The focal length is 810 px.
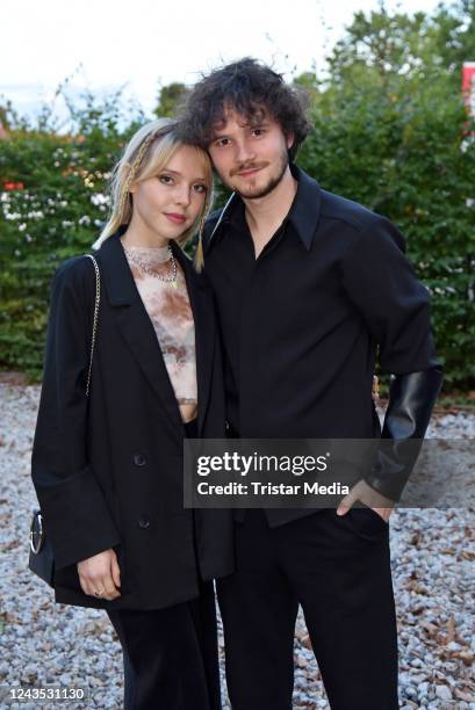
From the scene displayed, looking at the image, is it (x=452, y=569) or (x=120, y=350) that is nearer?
(x=120, y=350)

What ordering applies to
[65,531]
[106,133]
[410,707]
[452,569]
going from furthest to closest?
[106,133], [452,569], [410,707], [65,531]

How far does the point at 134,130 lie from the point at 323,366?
21.5 feet

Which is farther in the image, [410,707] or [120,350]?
[410,707]

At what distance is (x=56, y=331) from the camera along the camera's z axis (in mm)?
2023

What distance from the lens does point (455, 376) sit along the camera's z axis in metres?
7.64

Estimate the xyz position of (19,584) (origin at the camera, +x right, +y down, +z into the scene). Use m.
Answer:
(-1.17, 1.23, 4.38)

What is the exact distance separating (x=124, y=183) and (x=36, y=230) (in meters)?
6.43

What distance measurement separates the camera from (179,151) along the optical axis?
2180 millimetres

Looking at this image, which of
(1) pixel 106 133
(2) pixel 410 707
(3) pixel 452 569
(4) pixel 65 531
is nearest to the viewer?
(4) pixel 65 531

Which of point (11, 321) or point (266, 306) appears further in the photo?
point (11, 321)

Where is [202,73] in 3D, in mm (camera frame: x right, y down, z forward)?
(-99, -801, 2316)

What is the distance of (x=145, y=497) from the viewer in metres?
2.08

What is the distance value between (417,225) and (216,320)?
224 inches

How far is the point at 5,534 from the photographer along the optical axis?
199 inches

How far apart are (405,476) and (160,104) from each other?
720 centimetres

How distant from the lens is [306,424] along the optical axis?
209cm

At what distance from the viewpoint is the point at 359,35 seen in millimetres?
17125

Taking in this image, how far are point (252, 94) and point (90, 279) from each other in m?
0.66

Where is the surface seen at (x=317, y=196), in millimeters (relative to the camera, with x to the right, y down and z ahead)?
(213, -422, 2170)

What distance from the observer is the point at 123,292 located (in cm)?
207

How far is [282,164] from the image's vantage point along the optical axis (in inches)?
85.2

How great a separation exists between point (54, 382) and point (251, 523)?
64 cm
